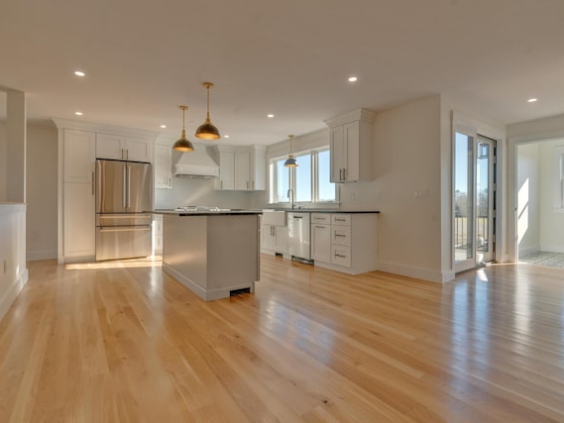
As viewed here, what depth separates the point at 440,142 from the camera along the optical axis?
395cm

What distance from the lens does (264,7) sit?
219 centimetres

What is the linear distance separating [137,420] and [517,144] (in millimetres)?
6400

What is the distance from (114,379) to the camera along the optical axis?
164 cm

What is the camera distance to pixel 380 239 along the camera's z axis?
470 cm

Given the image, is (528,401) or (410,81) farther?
(410,81)

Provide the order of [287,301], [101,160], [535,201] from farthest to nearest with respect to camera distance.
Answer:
[535,201] → [101,160] → [287,301]

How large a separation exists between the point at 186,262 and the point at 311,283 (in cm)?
154

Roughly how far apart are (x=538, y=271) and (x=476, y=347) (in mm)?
3440

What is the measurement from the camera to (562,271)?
15.0 ft

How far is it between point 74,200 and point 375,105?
16.6 feet

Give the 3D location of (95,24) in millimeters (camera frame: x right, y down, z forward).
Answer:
(-1463, -1468, 2337)

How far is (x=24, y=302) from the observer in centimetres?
293

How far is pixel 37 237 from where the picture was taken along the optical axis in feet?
17.7

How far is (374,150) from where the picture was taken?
15.7 ft

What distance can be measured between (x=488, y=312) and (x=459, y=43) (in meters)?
2.41

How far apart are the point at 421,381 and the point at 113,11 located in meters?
3.16

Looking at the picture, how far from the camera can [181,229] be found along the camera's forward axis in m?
3.79

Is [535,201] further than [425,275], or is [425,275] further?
[535,201]

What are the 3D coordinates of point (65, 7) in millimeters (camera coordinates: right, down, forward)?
(-1554, -1467, 2135)

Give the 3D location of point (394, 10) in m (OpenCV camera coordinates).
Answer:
(0.81, -1.46, 2.23)

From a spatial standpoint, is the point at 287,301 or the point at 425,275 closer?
the point at 287,301

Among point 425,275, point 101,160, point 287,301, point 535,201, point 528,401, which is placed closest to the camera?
point 528,401
